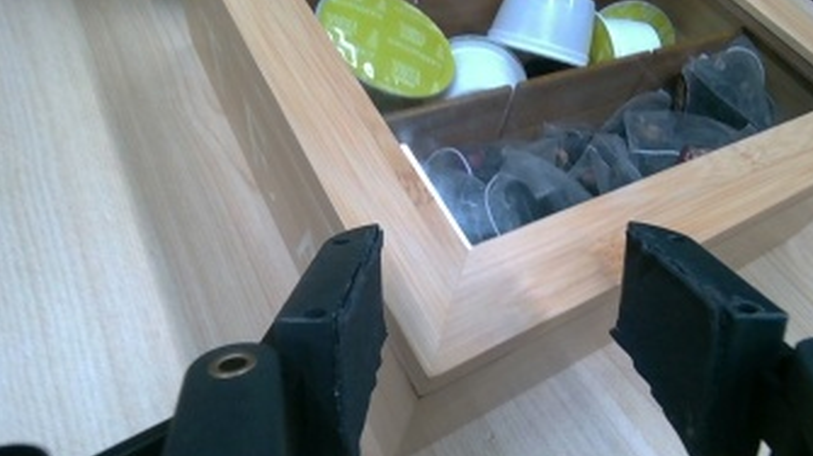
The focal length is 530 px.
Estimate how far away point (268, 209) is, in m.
0.220
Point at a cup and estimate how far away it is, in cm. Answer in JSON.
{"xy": [542, 25], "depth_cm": 21.7}
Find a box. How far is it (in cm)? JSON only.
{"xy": [498, 304], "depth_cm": 11.8}
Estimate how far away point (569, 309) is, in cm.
11.4
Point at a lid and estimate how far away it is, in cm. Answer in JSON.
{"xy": [389, 40], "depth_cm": 18.8}
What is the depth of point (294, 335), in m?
0.068
